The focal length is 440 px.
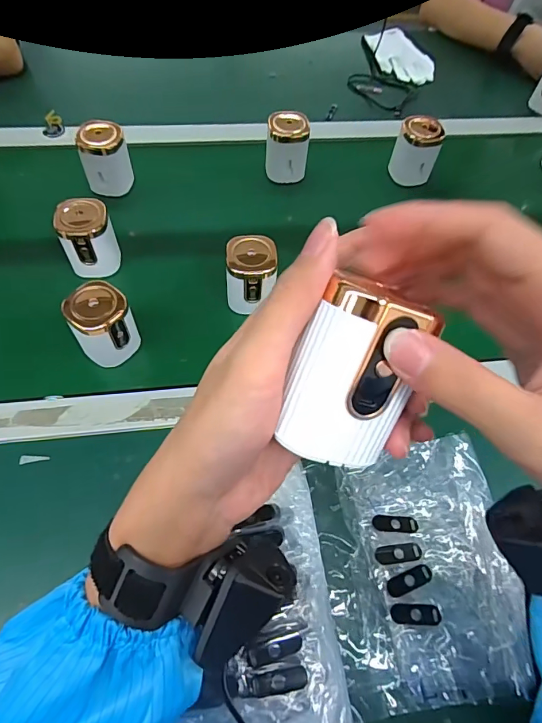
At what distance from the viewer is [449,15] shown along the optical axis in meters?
0.88

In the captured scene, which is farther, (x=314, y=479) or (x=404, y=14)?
(x=404, y=14)

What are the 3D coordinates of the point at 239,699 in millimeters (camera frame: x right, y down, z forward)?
(-22, 231, 304)

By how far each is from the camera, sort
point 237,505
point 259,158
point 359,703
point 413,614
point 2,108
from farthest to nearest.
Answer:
point 2,108 → point 259,158 → point 413,614 → point 359,703 → point 237,505

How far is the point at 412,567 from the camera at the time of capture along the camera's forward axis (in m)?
0.37

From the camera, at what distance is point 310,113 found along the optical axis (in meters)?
0.78

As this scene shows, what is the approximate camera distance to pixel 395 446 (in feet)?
0.63

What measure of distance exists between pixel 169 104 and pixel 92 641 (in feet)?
2.89

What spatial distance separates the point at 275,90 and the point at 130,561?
84.5 cm

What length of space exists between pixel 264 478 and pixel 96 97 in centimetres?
85.2

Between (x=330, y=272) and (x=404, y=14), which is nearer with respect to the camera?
(x=330, y=272)

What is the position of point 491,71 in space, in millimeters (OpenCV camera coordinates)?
(433, -569, 874)

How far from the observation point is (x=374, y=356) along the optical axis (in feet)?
0.55

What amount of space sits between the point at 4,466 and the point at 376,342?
38.9 cm

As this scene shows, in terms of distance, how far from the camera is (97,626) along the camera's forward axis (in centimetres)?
20.7

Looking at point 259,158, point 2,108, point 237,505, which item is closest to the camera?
point 237,505

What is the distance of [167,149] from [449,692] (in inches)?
27.59

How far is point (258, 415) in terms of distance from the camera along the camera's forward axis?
175 millimetres

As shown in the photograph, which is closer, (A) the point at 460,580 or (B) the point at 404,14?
(A) the point at 460,580

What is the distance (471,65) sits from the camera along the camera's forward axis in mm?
893

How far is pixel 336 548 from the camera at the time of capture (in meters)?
0.38

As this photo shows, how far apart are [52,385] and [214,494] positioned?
732 millimetres

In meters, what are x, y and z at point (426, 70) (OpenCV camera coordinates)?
(0.282, -0.526, 0.804)
